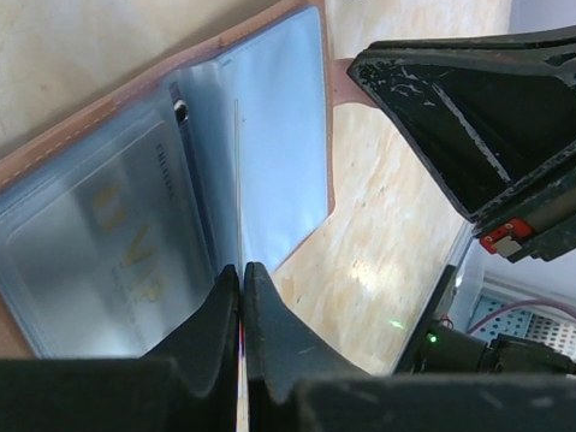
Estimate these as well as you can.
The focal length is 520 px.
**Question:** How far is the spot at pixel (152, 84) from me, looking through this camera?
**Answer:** 0.139 metres

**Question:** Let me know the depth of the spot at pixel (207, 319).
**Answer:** 0.101 metres

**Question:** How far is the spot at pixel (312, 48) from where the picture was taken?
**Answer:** 0.188 metres

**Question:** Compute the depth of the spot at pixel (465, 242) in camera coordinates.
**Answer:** 0.687 metres

